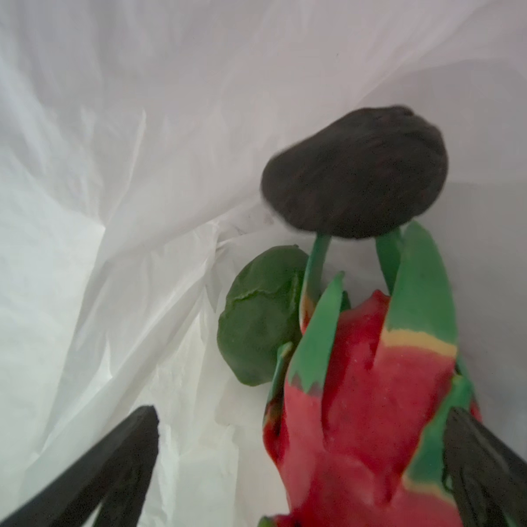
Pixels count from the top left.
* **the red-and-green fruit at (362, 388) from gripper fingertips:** 3.6 cm
